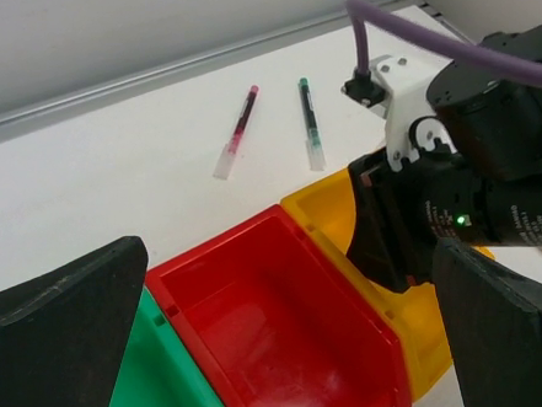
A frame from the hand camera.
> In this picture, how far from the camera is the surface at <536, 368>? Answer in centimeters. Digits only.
8.1
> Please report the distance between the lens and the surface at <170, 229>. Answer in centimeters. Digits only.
44.6
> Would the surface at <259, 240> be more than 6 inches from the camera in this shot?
yes
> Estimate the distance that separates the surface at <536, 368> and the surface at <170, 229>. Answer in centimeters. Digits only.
39.0
